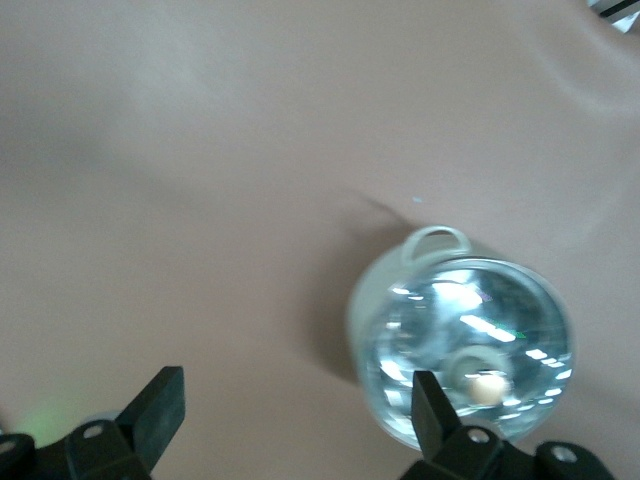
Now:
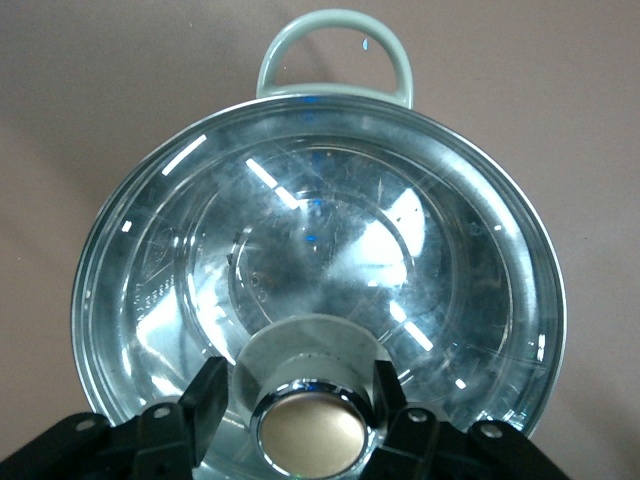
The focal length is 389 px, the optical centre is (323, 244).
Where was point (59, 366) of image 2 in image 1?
[303, 421]
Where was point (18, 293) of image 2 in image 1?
[272, 387]
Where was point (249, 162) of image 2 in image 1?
[406, 291]
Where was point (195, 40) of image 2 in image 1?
[331, 228]
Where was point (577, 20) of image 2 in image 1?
[516, 149]
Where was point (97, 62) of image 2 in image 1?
[286, 256]
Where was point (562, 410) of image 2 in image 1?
[597, 346]
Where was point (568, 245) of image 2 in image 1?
[560, 255]
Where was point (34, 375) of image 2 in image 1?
[290, 431]
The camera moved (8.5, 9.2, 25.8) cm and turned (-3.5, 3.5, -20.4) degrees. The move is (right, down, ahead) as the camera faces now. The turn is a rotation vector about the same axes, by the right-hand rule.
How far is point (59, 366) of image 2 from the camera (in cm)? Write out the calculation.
Same point in image 1: (303, 421)
Lens distortion: small
With the camera's turn undone = (303, 421) rotated by (3.5, -3.5, 20.4) degrees = (225, 373)
Shift in x = 225 - 59 = 166 px
Pixels from centre = 225 - 323 = -98 px
Depth = (focal length * move right - pixels from centre * move ahead) / shift = (389 * 8.5 - (-98) * 25.8) / 166 = (3306.5 - (-2528.4)) / 166 = 5834.9 / 166 = 35.1 cm
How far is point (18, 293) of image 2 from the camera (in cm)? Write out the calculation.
Same point in image 1: (272, 387)
Lens distortion: small
With the camera's turn undone = (272, 387) rotated by (3.5, -3.5, 20.4) degrees = (207, 332)
Shift in x = 207 - 18 = 189 px
Pixels from centre = 207 - 323 = -116 px
Depth = (focal length * move right - pixels from centre * move ahead) / shift = (389 * 8.5 - (-116) * 25.8) / 189 = (3306.5 - (-2992.8)) / 189 = 6299.3 / 189 = 33.3 cm
